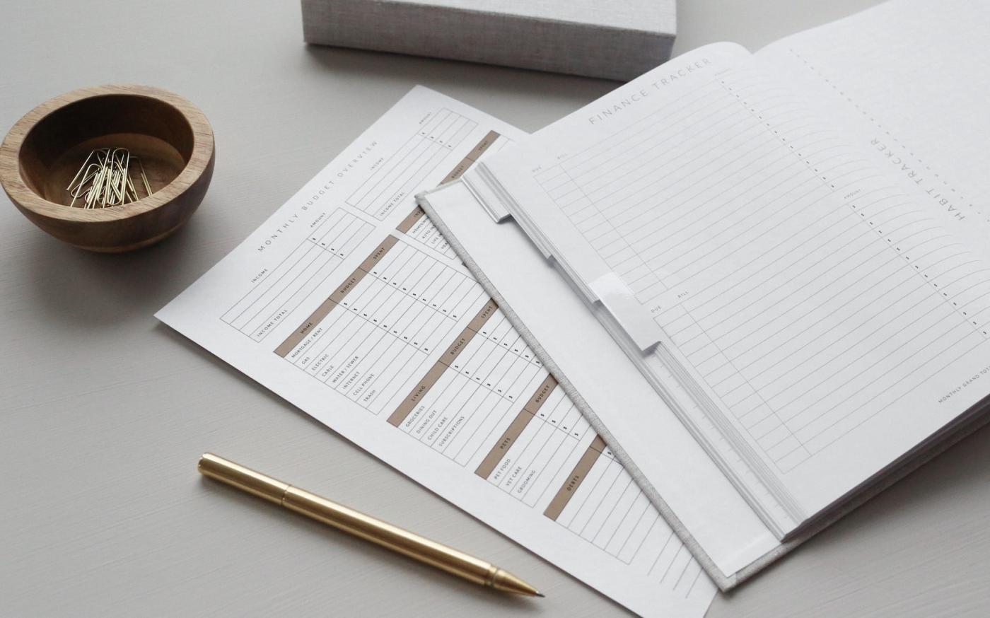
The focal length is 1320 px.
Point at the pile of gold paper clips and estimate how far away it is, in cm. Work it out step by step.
Pixel: (108, 179)
Edge pixels: (66, 189), (143, 168)
Size in the image = √((143 − 66)² + (189 − 168)²) = 80 px
Actual size ≈ 3.5 cm
Depth = focal length × actual size / size in the image = 1320 × 3.5 / 80 = 57.8 cm
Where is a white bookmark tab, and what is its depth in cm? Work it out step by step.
Pixel: (626, 310)
Edge pixels: (599, 277), (655, 345)
Size in the image = √((655 − 599)² + (345 − 277)²) = 88 px
Actual size ≈ 3.7 cm
Depth = focal length × actual size / size in the image = 1320 × 3.7 / 88 = 55.5 cm
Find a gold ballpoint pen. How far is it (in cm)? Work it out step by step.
Pixel: (363, 527)
Edge pixels: (200, 462), (542, 595)
Size in the image = √((542 − 200)² + (595 − 462)²) = 367 px
Actual size ≈ 14.0 cm
Depth = focal length × actual size / size in the image = 1320 × 14.0 / 367 = 50.4 cm
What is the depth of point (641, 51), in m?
0.642
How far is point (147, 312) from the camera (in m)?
0.562
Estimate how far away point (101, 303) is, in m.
0.564
